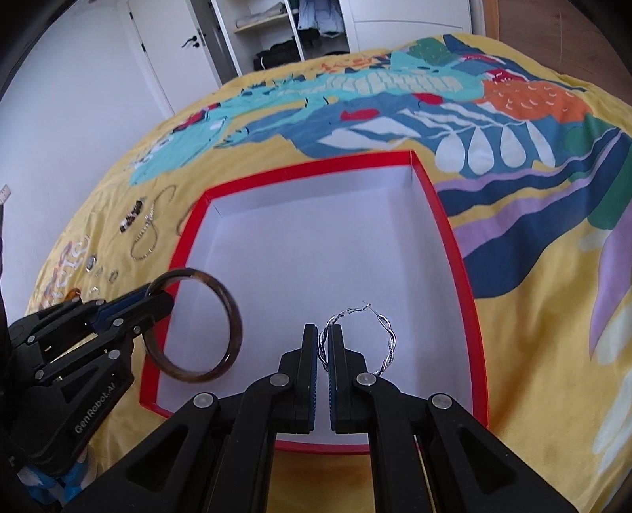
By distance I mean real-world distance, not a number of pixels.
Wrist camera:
(1) Measure the straight-line distance from the point at (x=443, y=232) to the point at (x=323, y=432). Roughly is fine. Reply in plain English.
Solution: Around 6in.
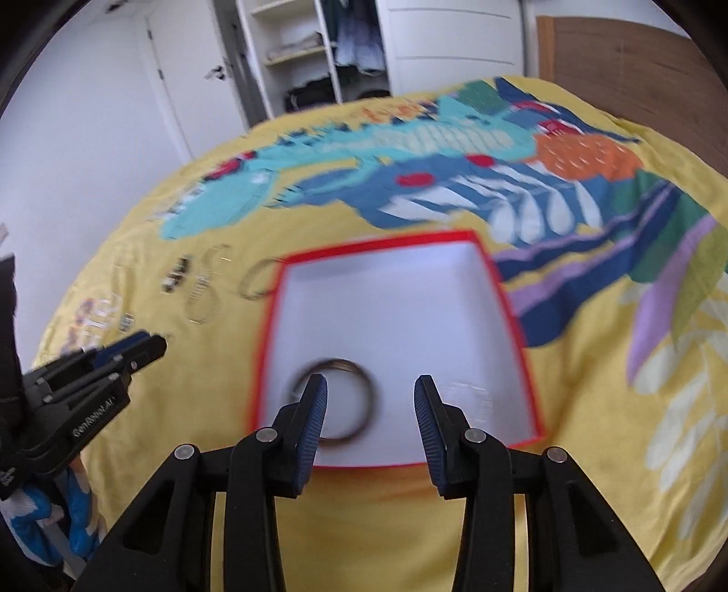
(2) Measure the straight-line distance from the point at (x=558, y=184) to the point at (x=197, y=291). Roughly is fine. Reply in plain English.
Solution: Around 23in.
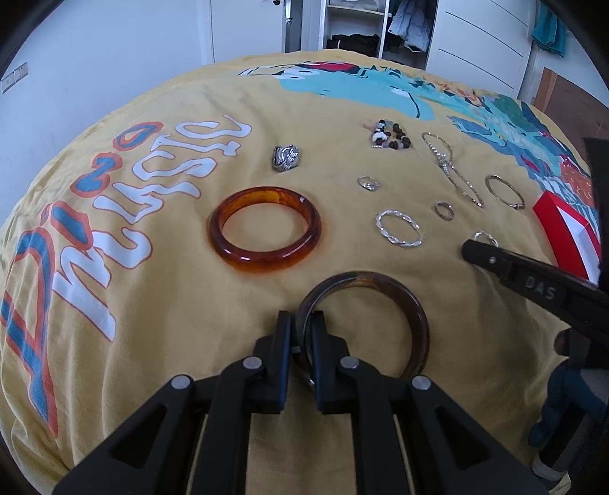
(3) Measure the straight-line distance from the point at (x=488, y=352) to the point at (x=458, y=123). Roughly is fine. Reply in plain English.
Solution: Around 18in.
